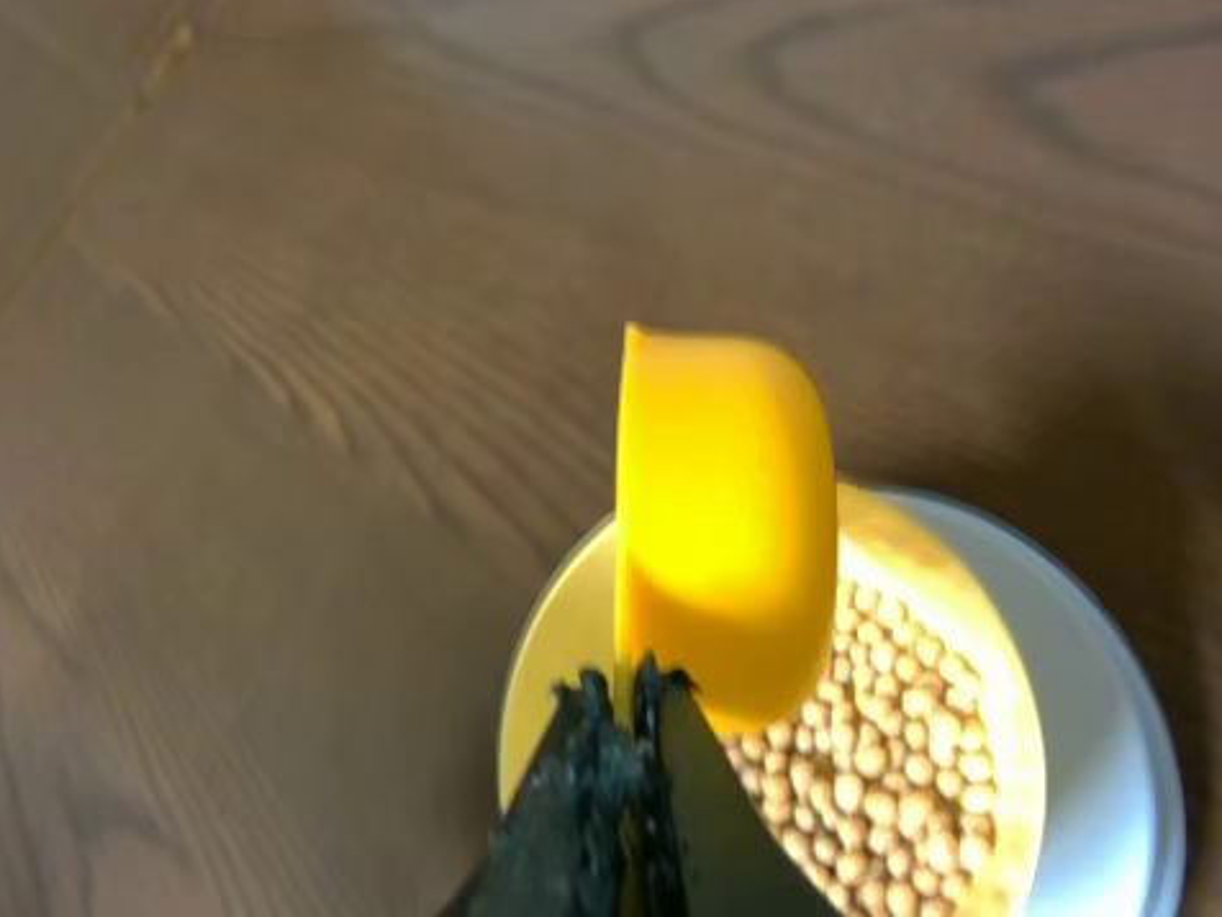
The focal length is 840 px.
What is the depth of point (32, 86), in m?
0.671
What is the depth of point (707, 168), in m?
0.355
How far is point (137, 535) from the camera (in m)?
0.468
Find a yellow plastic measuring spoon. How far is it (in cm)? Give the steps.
Pixel: (727, 515)
Endpoints: (618, 529), (834, 532)
Size in pixels = √((834 - 618)² + (532 - 529)²) = 216 px
Physical size ≈ 2.9 cm
Depth = focal length · physical size / size in pixels = 840 · 2.9 / 216 = 11.3 cm
